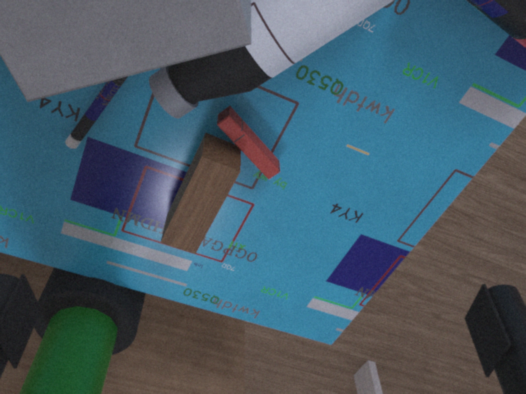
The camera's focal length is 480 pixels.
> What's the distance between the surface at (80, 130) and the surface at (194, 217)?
0.096 m
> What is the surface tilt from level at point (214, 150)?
90°
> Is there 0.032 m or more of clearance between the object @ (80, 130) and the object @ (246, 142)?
Yes
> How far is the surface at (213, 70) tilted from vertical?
68°
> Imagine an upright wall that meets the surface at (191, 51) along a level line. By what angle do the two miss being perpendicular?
0°
